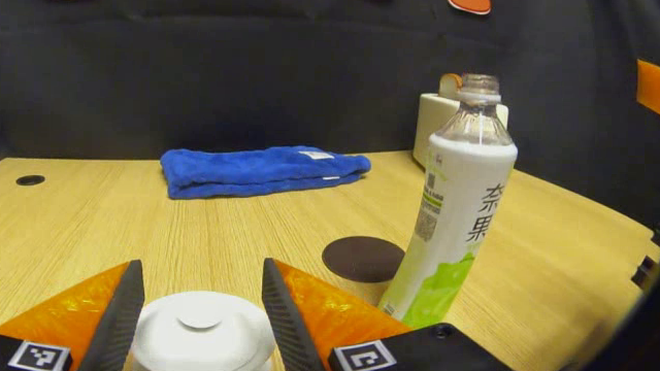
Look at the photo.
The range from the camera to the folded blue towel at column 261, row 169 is five hundred sixty-one millimetres.
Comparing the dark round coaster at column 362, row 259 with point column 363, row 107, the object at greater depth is point column 363, row 107.
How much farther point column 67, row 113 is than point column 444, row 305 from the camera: two hundred eighty millimetres.
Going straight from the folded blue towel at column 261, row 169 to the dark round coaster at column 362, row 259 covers two hundred seventy-eight millimetres.
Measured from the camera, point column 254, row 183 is five hundred thirty-nine millimetres away.
